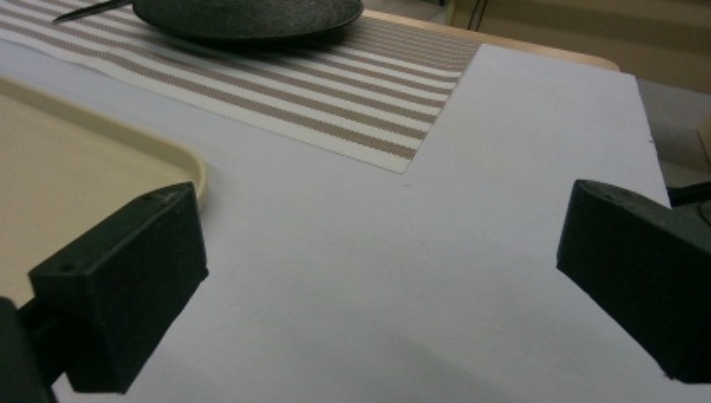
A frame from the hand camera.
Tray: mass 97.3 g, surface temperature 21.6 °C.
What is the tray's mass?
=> The tray's mass is 97.3 g.
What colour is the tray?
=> Beige
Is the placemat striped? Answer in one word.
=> Yes
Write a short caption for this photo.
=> A robot gripper's two dark fingers reach over a white table with a tray and a striped placemat.
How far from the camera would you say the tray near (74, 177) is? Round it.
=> The camera is 18 cm from the tray near (74, 177).
